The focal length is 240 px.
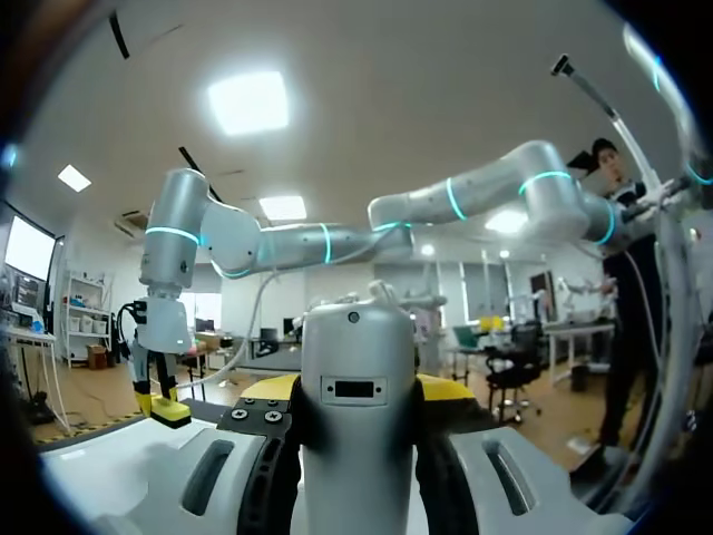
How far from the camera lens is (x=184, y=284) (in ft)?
0.920

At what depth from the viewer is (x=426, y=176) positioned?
258.9cm

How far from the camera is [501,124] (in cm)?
162.1

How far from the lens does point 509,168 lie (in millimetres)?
349

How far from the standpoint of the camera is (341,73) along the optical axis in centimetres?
125.7

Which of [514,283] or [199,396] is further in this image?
[514,283]

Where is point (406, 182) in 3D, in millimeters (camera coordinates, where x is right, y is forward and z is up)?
(544, 2725, 1157)

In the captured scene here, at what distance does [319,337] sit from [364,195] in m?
3.112

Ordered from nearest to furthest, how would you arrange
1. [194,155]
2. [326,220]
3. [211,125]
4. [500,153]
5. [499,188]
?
[499,188] < [211,125] < [194,155] < [500,153] < [326,220]

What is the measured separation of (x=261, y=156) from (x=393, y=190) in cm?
168.2

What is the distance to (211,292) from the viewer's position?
438.7 cm

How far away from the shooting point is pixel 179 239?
0.874 ft

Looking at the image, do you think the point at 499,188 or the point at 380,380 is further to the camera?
the point at 499,188

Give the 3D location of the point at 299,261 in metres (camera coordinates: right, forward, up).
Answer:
(-0.127, 0.466, 0.029)

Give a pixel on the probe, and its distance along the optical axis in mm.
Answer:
(359,379), 79 mm

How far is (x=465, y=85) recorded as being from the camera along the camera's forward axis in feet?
4.231

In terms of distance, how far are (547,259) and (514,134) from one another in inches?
138.92

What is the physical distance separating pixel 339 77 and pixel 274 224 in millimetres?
2726
